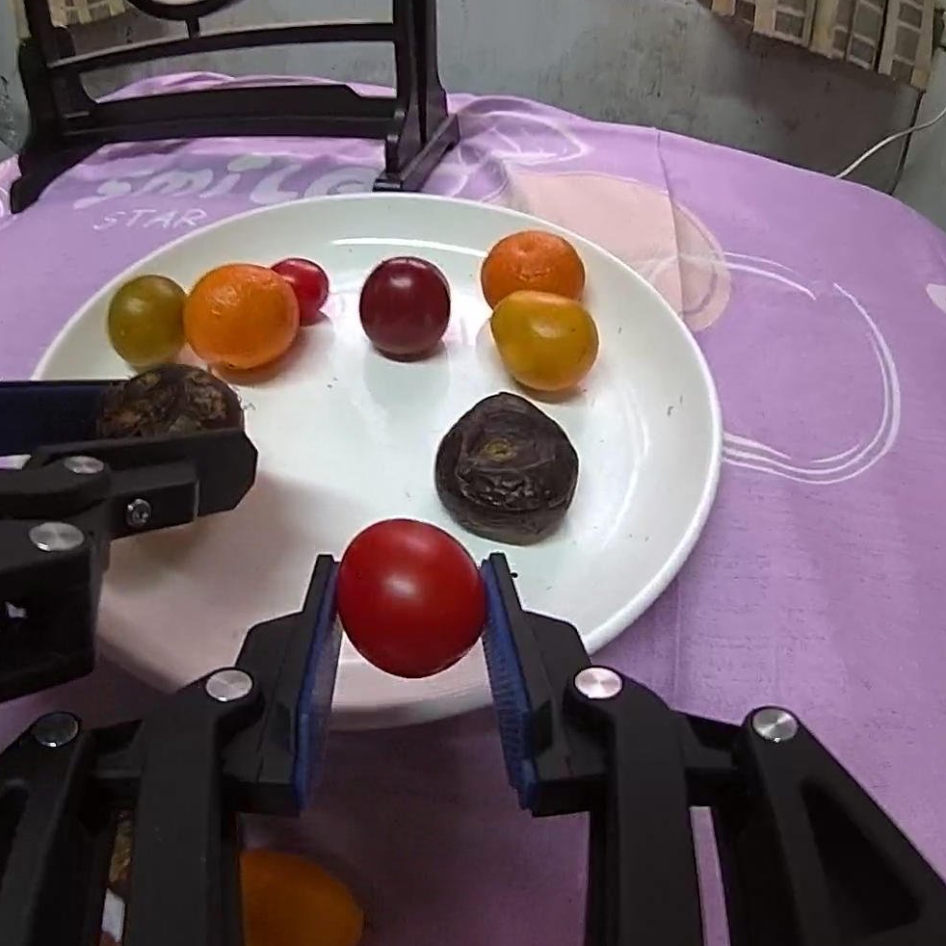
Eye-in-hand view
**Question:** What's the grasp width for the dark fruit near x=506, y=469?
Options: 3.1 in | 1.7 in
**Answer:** 1.7 in

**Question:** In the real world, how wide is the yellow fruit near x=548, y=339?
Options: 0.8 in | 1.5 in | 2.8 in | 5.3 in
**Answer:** 1.5 in

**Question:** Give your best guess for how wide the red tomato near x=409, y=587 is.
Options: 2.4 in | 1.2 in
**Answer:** 1.2 in

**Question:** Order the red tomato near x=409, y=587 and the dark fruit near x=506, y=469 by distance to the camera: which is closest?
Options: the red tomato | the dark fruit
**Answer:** the red tomato

